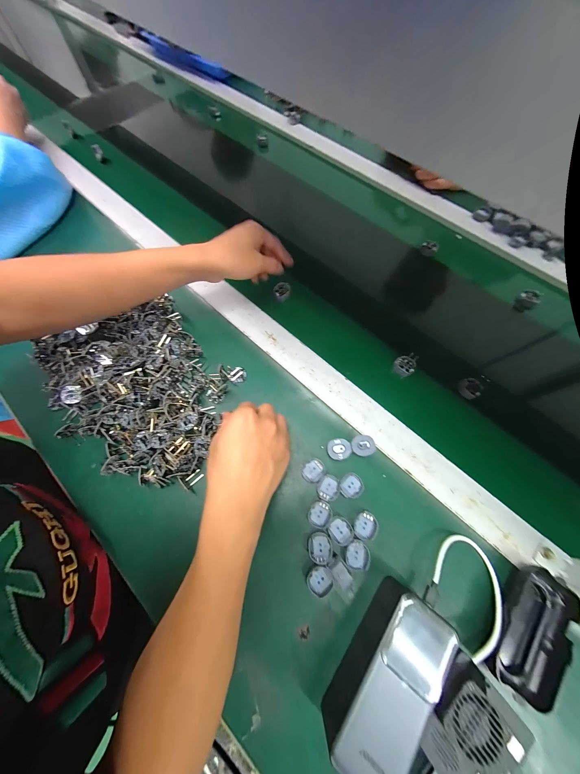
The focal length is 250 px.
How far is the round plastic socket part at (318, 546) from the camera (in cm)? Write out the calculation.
Edges: (320, 531), (320, 565)
True span ≈ 3.7 cm
Apparent span = 565 - 531 = 34 px
Distance = focal length * true span / apparent span = 250 * 3.7 / 34 = 27.2 cm
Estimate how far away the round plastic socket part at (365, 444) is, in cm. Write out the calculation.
Edges: (351, 446), (375, 446)
True span ≈ 3.1 cm
Apparent span = 375 - 351 = 24 px
Distance = focal length * true span / apparent span = 250 * 3.1 / 24 = 32.3 cm
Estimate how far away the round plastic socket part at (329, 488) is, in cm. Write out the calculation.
Edges: (327, 474), (327, 502)
True span ≈ 3.3 cm
Apparent span = 502 - 474 = 28 px
Distance = focal length * true span / apparent span = 250 * 3.3 / 28 = 29.5 cm
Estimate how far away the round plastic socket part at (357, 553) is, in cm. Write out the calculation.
Edges: (356, 539), (356, 571)
True span ≈ 3.5 cm
Apparent span = 571 - 539 = 32 px
Distance = focal length * true span / apparent span = 250 * 3.5 / 32 = 27.3 cm
